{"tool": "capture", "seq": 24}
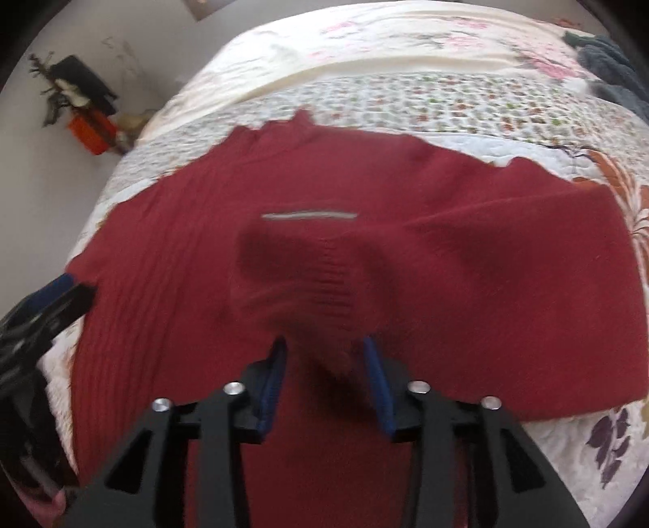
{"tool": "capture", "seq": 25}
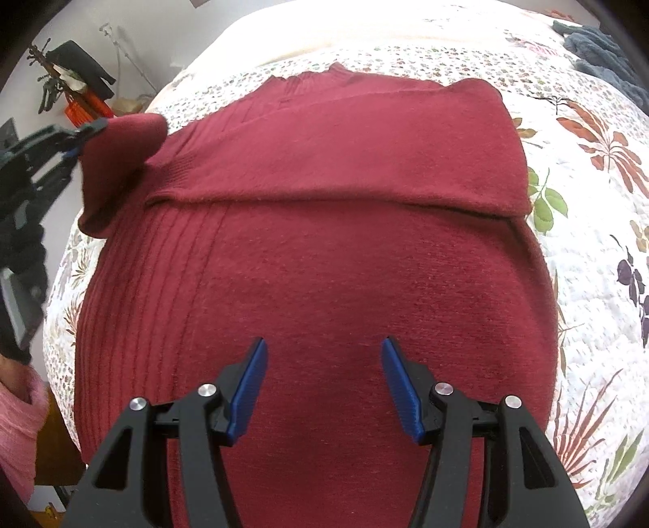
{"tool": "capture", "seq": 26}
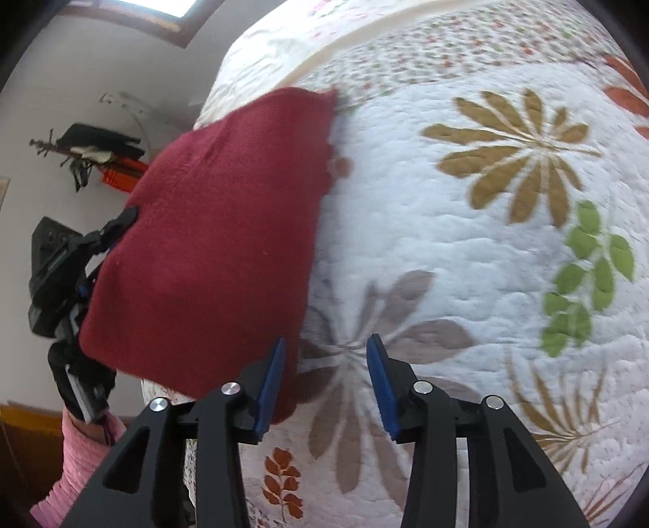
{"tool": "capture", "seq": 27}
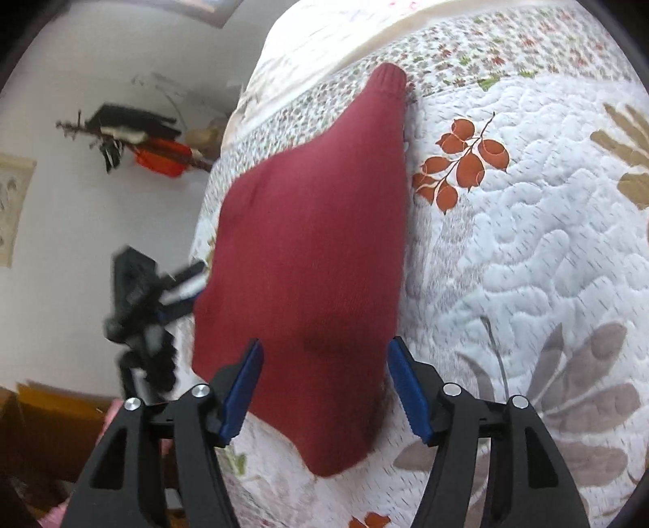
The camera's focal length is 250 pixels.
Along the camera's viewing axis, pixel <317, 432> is 0.144 metres out.
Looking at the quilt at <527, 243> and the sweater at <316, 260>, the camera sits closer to the quilt.
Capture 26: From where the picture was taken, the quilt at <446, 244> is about 0.142 metres away.
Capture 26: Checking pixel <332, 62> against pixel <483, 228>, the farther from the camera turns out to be pixel <332, 62>.
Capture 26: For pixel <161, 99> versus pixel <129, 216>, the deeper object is pixel <161, 99>.
